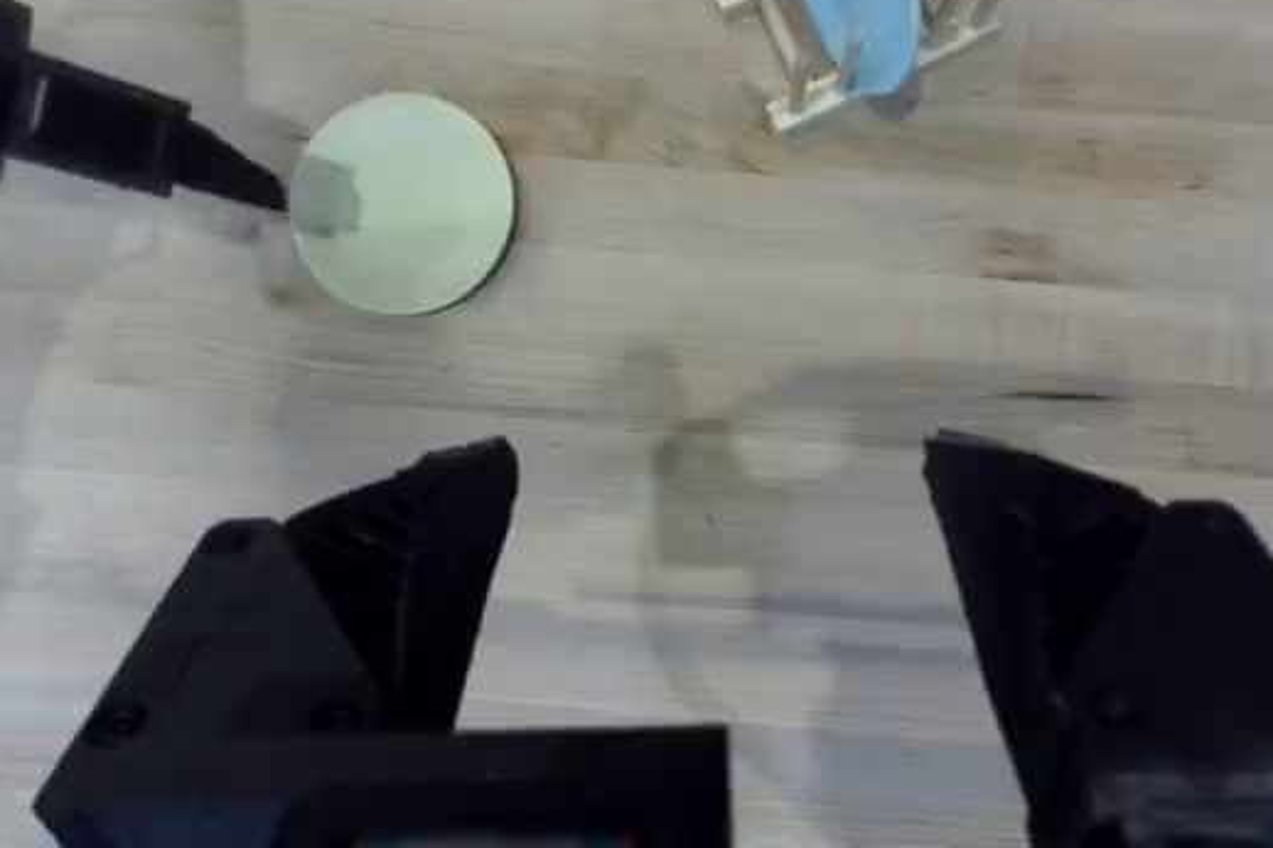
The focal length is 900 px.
Input: Need depth of the pale cream-yellow plate from the camera.
A) 313 millimetres B) 467 millimetres
Output: B) 467 millimetres
Input: Ignore everything else; how wide is the pale cream-yellow plate?
A) 116 millimetres B) 186 millimetres
Output: A) 116 millimetres
Input: Guess how far the wooden dish rack is from the lens.
A) 452 millimetres B) 1476 millimetres C) 817 millimetres
Output: A) 452 millimetres
Input: Can you estimate how far the pale cream-yellow plate at x=404, y=202 is from the wooden dish rack at x=799, y=109?
A) 137 millimetres B) 320 millimetres C) 209 millimetres D) 489 millimetres
Output: C) 209 millimetres
